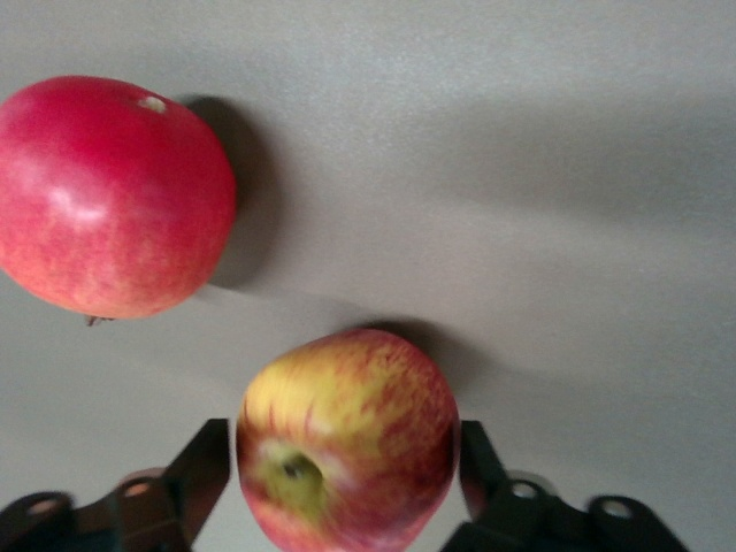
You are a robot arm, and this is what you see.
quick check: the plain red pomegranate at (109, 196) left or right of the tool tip Left
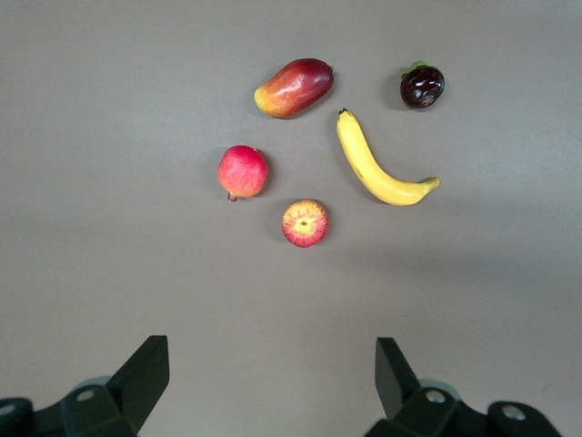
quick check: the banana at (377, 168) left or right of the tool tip Right
